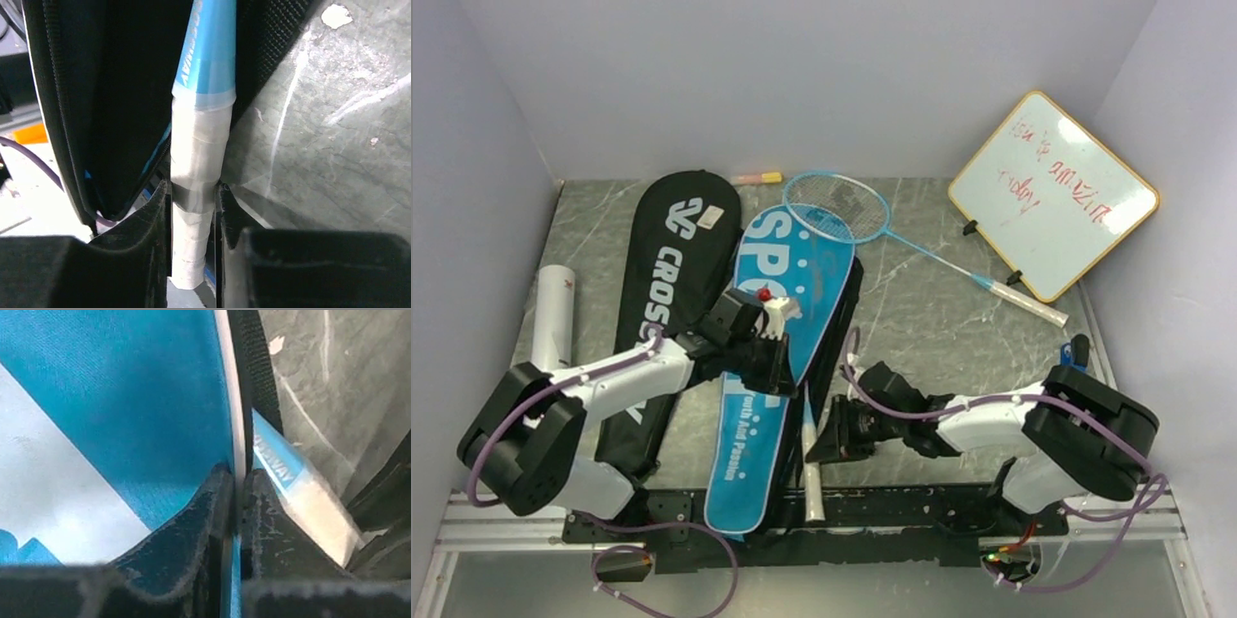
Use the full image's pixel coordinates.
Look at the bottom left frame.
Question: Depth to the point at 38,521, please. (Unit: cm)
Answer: 18.0 centimetres

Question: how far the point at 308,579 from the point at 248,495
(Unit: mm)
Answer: 44 millimetres

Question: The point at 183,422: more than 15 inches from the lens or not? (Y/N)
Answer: N

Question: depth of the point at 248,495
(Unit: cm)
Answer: 11.8 centimetres

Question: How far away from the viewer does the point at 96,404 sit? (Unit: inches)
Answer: 6.7 inches

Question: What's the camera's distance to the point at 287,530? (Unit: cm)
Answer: 9.7 centimetres

